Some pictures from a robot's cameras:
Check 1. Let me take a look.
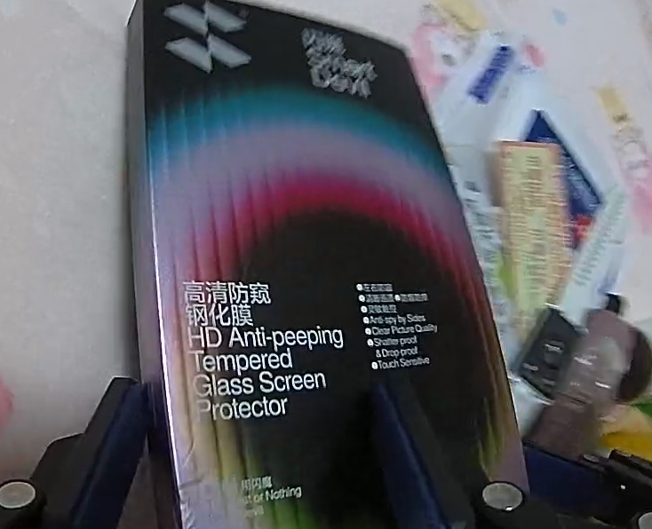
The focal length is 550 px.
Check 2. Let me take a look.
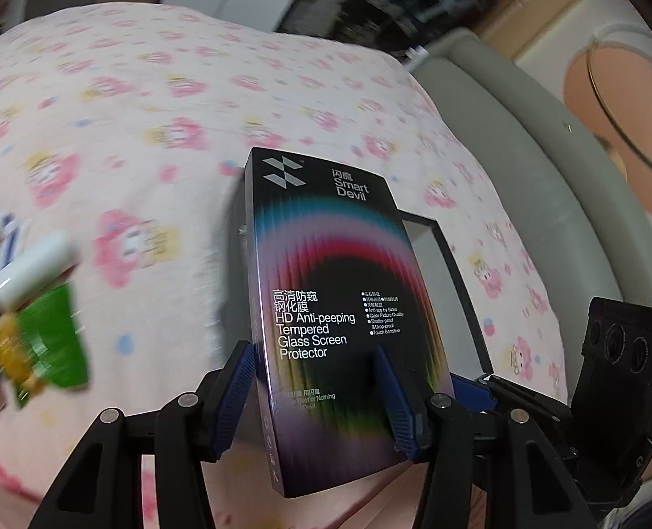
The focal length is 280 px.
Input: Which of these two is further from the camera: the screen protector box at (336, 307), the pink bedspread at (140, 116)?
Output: The pink bedspread lies farther out.
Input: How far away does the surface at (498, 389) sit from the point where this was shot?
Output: Around 153 mm.
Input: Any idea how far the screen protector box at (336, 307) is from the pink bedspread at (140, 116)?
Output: 422 mm
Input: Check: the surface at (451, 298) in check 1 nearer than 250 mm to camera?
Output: yes
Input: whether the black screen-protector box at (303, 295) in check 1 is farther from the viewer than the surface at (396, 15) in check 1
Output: no
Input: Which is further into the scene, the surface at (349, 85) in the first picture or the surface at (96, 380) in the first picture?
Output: The farther one is the surface at (349, 85) in the first picture.
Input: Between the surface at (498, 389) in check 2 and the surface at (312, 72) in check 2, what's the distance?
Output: I'd say 897 mm.
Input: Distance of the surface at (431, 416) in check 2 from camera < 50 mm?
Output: no
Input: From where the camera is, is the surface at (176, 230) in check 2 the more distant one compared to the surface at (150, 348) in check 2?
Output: yes
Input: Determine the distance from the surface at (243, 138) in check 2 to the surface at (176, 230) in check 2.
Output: It comes to 219 mm.
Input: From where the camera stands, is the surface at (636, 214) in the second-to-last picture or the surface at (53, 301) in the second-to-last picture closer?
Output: It's the surface at (53, 301) in the second-to-last picture.
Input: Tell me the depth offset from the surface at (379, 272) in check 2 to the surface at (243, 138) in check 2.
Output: The gap is 269 mm.
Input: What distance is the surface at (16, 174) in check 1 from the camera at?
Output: Roughly 121 mm from the viewpoint.
